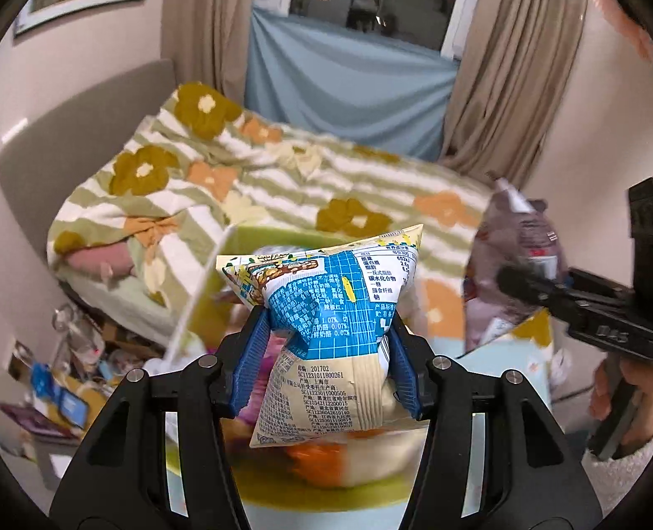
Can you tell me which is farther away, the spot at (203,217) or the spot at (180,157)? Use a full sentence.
As for the spot at (203,217) and the spot at (180,157), the farther away is the spot at (180,157).
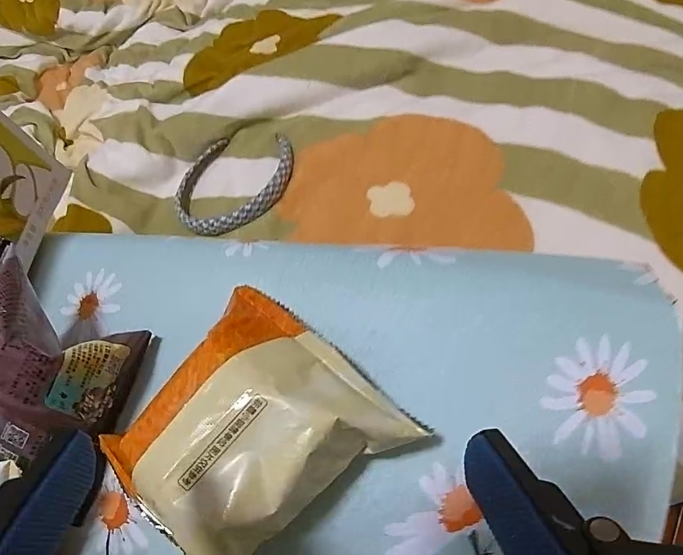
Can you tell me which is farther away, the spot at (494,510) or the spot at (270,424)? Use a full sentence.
As for the spot at (494,510) and the spot at (270,424), the farther away is the spot at (270,424).
